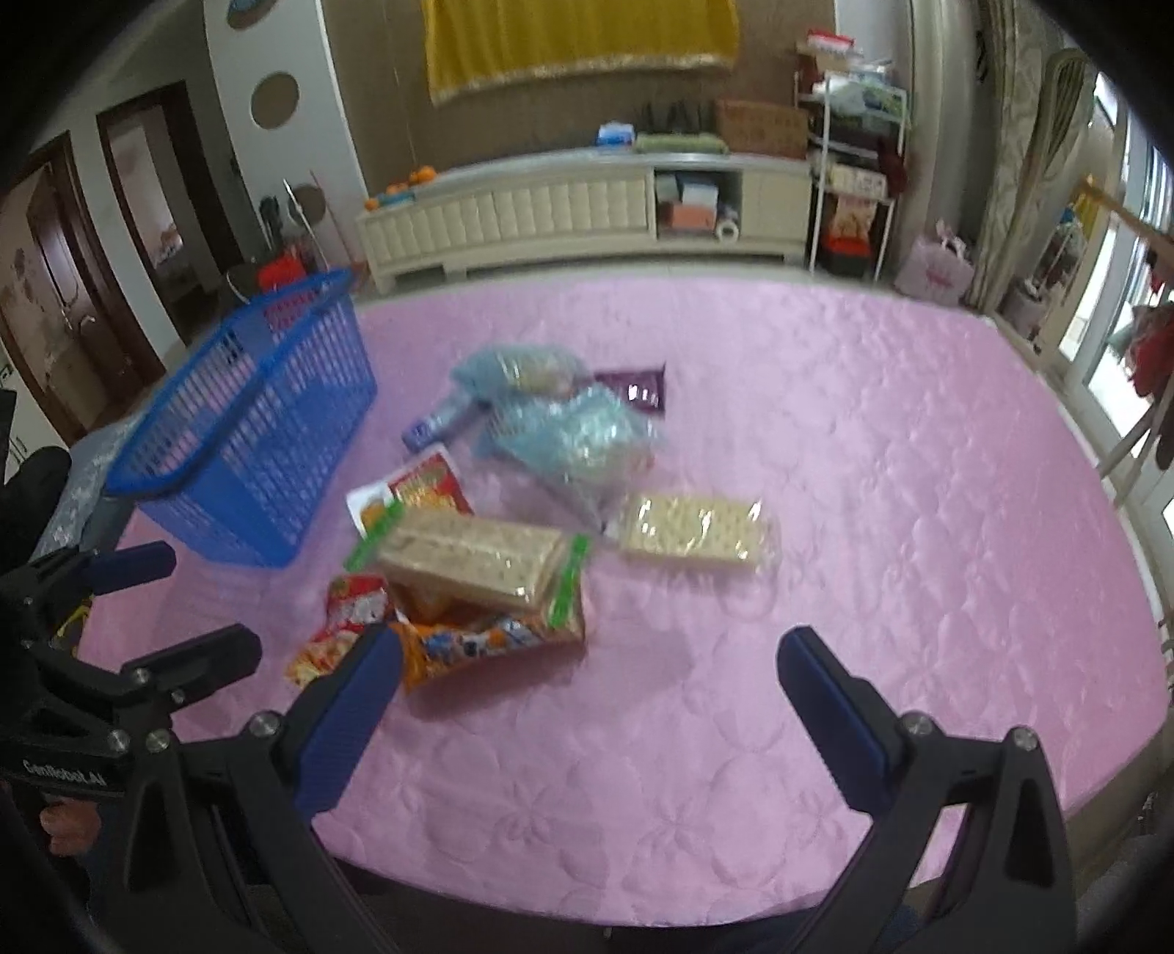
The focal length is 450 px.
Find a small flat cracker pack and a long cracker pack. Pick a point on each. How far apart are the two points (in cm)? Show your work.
Small flat cracker pack: at (693, 533), depth ≈ 25.5 cm
Long cracker pack: at (473, 561), depth ≈ 23.5 cm
Offset across the image ≈ 12.3 cm
Depth offset = 25.5 − 23.5 = 2.0 cm
Distance = √(offset across the image² + depth offset²) = √(12.3² + 2.0²) = 12.5 cm
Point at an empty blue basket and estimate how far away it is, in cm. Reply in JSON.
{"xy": [251, 439], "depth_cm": 21.4}
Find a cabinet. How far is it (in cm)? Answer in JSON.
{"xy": [588, 206], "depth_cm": 129.1}
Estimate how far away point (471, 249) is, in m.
1.42
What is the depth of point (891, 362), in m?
0.35
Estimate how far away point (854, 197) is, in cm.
108.2
